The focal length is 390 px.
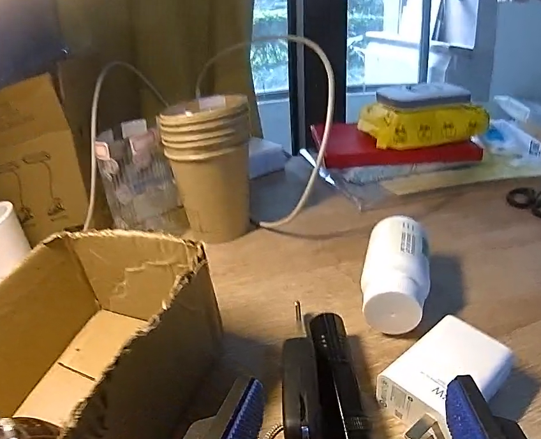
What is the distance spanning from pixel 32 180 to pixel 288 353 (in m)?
0.289

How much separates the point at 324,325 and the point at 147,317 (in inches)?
4.70

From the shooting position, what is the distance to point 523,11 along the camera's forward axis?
5.667ft

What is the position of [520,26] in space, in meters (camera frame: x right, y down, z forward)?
(1.367, -1.221, 1.784)

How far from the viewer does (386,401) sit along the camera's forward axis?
0.560 feet

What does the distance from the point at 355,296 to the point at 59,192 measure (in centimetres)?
27.5

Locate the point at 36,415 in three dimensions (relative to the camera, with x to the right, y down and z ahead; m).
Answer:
(-0.151, 0.108, 0.189)

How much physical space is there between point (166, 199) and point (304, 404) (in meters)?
0.233

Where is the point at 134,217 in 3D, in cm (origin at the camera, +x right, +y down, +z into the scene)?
(-11.5, -0.4, 32.0)

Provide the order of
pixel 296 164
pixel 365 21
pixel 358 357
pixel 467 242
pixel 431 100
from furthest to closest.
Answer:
pixel 365 21, pixel 296 164, pixel 431 100, pixel 467 242, pixel 358 357

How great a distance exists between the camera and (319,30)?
1.681 feet

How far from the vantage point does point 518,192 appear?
1.161ft

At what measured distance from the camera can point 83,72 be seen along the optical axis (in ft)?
1.046

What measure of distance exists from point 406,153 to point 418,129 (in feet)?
0.094

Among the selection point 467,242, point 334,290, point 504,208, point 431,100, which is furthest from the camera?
point 431,100

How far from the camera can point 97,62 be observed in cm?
36.5

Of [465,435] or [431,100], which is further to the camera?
[431,100]

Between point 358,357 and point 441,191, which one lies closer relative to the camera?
point 358,357

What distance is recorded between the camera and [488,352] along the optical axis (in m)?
0.162

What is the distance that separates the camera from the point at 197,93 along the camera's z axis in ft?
1.417

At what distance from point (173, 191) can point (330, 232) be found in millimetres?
140

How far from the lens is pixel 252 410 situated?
10.1 cm

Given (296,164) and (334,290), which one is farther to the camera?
(296,164)
